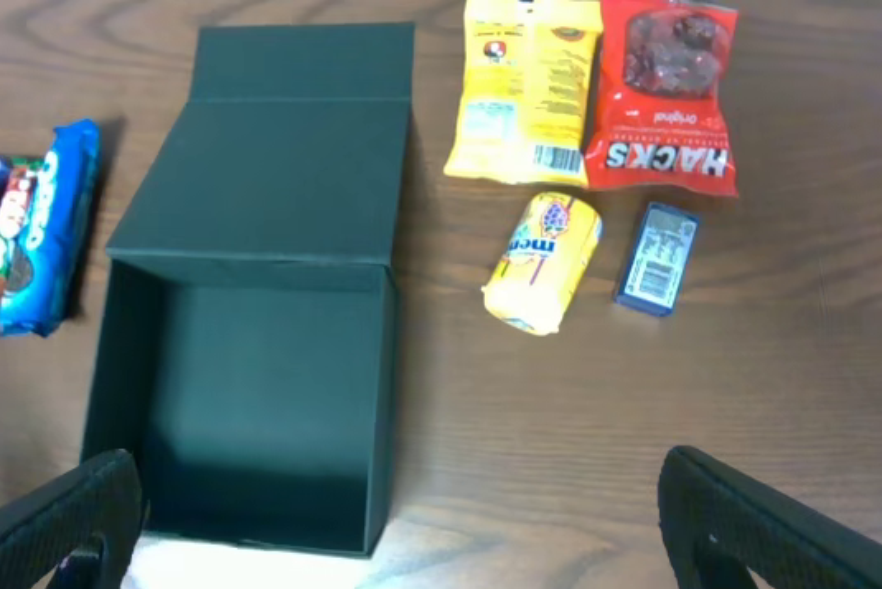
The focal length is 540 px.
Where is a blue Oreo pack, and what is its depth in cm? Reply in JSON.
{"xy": [50, 241], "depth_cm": 42.1}
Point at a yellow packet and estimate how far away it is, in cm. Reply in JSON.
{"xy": [530, 38], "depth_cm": 42.9}
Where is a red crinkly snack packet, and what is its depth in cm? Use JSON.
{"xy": [661, 137], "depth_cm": 40.2}
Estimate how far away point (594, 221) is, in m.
0.370
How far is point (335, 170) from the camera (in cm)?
39.8
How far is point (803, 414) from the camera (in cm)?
37.8
